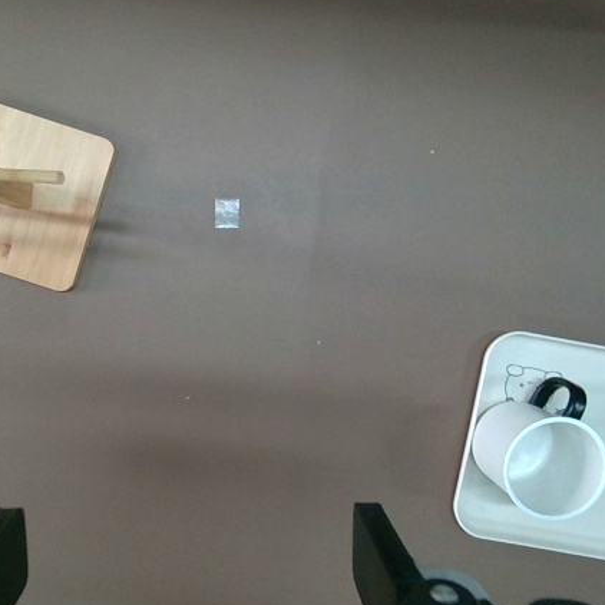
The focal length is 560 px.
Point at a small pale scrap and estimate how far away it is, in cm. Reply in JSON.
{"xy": [225, 208], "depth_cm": 56.4}
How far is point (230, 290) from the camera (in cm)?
56.9
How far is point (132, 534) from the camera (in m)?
0.58
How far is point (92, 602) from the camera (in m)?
0.59
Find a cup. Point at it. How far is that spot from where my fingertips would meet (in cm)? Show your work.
Where the fingertips would meet: at (193, 518), depth: about 16.4 cm
Cup: at (546, 459), depth: about 57.8 cm
Forward = object depth - fingertip depth = 57.8 - 16.4 = 41.4 cm
Right of the fingertips: about 34.5 cm
Down from the fingertips: about 9.6 cm
Straight-line distance = sqrt(forward^2 + right^2 + down^2) = sqrt(41.4^2 + 34.5^2 + 9.6^2) = 54.7 cm
